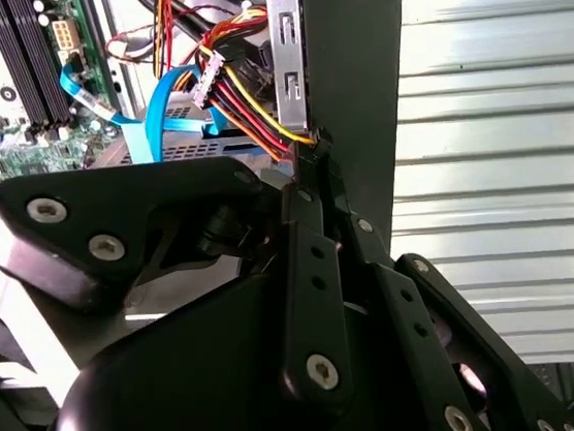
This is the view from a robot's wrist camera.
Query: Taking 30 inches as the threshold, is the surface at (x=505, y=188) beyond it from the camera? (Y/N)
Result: N
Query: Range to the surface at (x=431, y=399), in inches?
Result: The camera is 2.8 inches from the surface at (x=431, y=399).
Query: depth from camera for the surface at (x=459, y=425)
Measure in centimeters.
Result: The depth is 6.9 centimeters.
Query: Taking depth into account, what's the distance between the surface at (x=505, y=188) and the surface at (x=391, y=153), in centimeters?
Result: roughly 26.6 centimeters
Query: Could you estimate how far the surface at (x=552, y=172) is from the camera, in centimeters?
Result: It's about 38.0 centimeters away.
